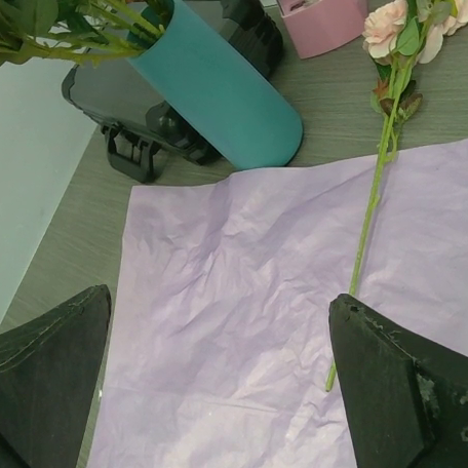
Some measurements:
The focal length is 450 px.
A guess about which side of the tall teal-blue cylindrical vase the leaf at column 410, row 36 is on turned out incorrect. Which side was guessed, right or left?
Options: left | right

left

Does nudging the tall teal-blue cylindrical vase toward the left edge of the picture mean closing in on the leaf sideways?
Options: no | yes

no

